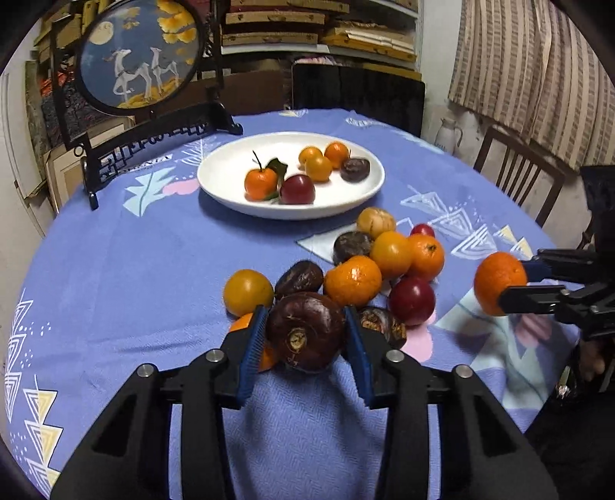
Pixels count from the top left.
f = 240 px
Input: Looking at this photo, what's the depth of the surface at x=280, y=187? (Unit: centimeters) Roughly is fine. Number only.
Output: 25
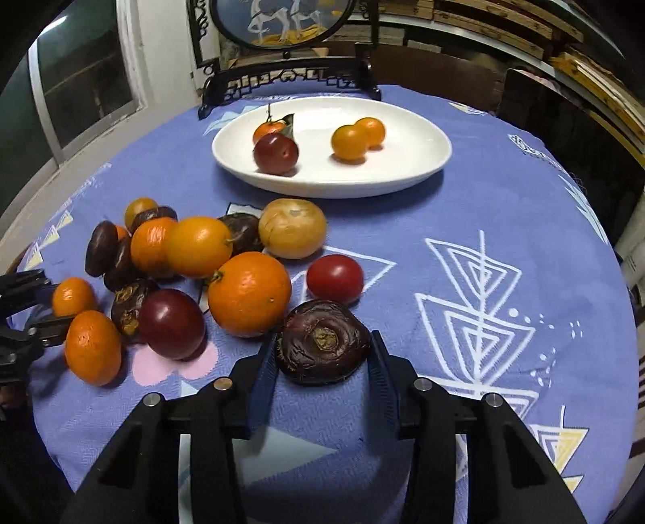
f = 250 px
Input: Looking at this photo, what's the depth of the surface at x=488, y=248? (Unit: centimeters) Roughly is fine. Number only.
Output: 17
